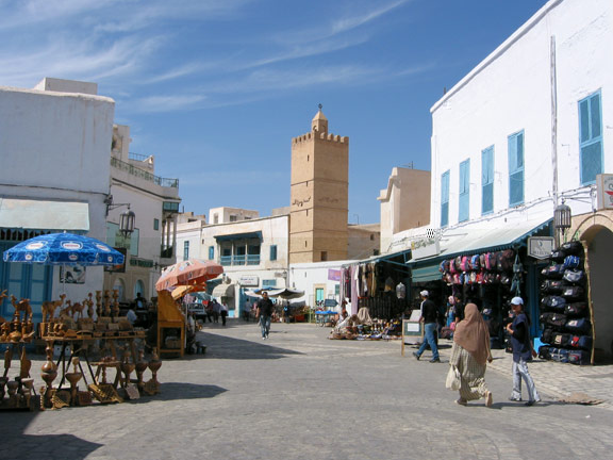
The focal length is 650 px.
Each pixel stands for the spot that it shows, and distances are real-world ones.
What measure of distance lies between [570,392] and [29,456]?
777cm

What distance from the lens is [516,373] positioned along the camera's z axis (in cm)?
925

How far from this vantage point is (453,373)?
889 centimetres

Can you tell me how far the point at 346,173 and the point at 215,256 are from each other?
503 inches

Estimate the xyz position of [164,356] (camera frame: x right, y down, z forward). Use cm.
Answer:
(-327, 291, 1497)

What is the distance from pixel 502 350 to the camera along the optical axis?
16.4 meters

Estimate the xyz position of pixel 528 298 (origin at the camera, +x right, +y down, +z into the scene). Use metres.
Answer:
(5.38, 1.66, 15.69)

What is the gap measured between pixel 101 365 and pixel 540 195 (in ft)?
34.7

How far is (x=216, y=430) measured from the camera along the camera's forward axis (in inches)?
276

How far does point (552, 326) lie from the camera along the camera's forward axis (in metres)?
13.5

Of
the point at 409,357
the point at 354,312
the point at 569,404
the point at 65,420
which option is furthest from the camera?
the point at 354,312

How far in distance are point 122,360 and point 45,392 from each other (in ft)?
4.11

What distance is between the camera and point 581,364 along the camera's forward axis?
12.7m

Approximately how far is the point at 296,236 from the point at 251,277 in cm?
463

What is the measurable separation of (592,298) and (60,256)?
10647 mm

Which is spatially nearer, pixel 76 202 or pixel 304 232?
pixel 76 202

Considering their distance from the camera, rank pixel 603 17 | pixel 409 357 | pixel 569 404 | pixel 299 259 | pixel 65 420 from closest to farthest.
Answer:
pixel 65 420 < pixel 569 404 < pixel 603 17 < pixel 409 357 < pixel 299 259

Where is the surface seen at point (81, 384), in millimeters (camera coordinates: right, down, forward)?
(-3518, 2420, 10164)

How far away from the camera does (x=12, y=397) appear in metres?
8.06

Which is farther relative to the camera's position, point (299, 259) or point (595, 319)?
point (299, 259)

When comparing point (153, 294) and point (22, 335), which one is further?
point (153, 294)

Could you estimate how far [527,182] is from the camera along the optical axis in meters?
15.6

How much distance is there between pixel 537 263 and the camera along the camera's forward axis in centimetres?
1522
